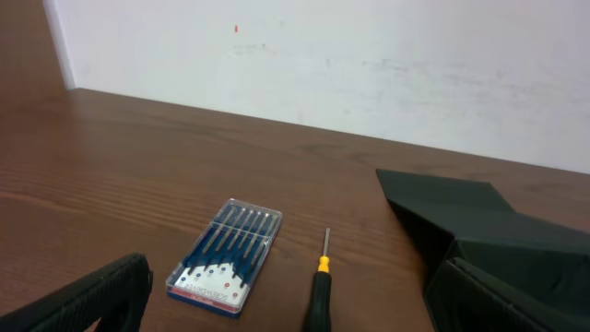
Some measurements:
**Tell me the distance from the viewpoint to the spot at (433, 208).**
Approximately 391 mm.

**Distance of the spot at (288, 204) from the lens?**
The depth is 395 mm.

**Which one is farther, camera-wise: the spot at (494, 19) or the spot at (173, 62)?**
The spot at (173, 62) is further.

